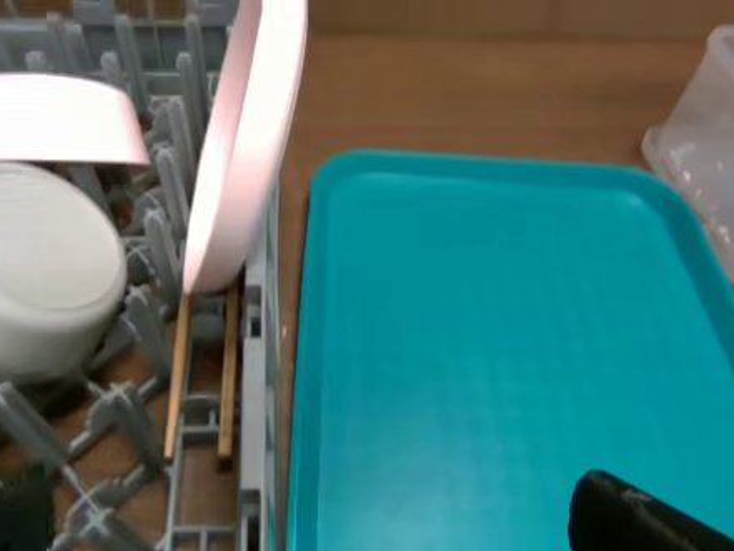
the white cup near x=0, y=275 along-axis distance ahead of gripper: 14.9 centimetres
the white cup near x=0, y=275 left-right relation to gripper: Left
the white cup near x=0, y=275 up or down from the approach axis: Down
